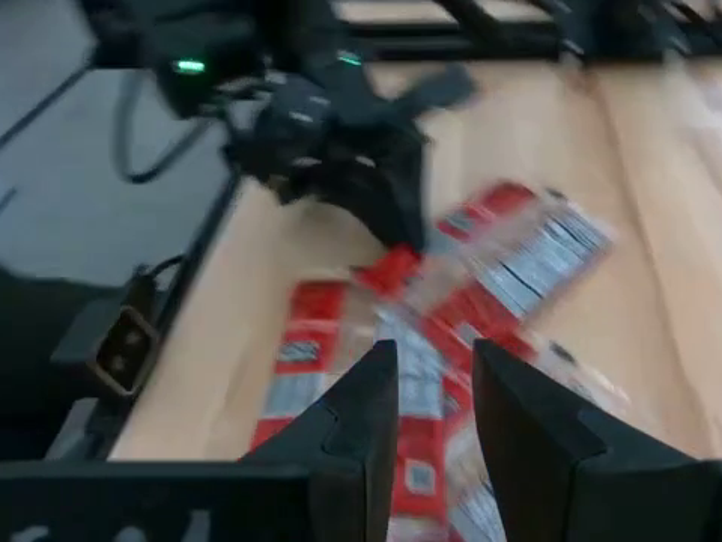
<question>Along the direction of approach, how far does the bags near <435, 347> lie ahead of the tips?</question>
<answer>Approximately 0.169 m</answer>
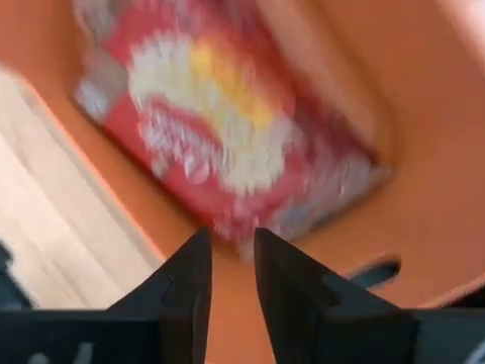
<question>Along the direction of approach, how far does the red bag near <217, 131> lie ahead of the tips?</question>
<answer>Approximately 0.121 m</answer>
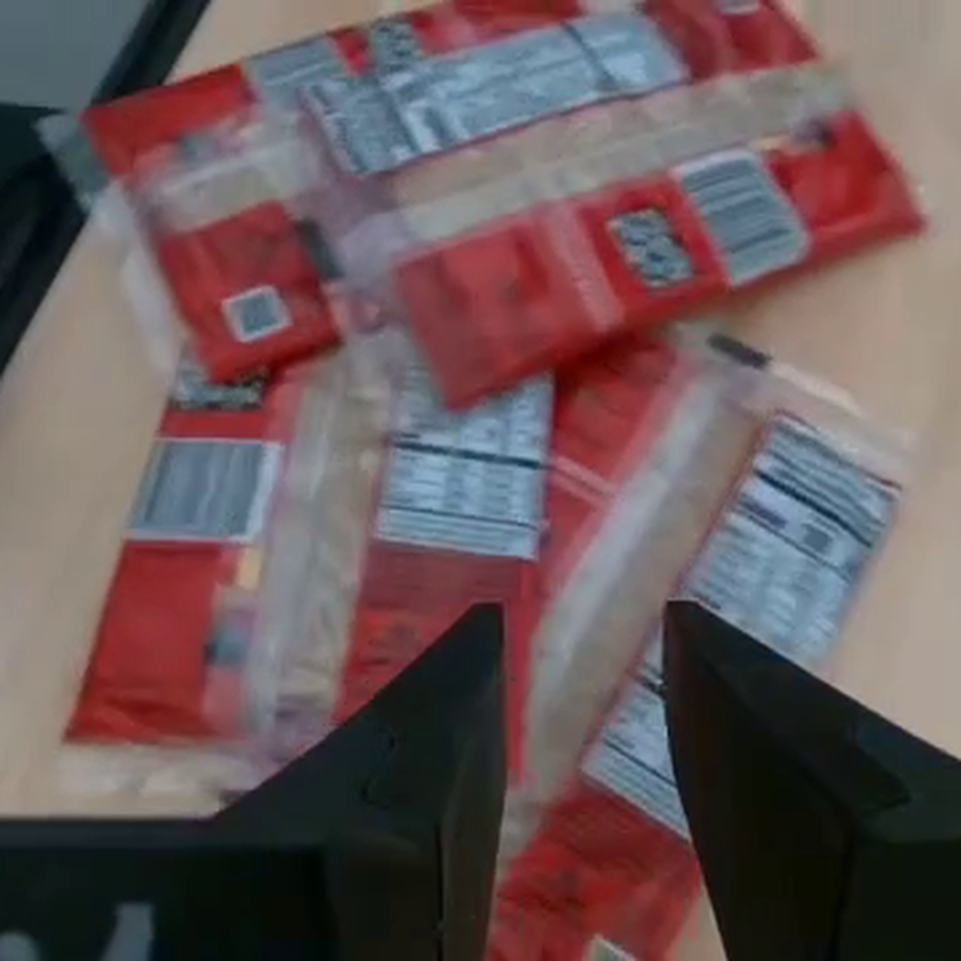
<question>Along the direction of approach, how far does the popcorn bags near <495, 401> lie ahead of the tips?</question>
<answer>Approximately 0.124 m</answer>
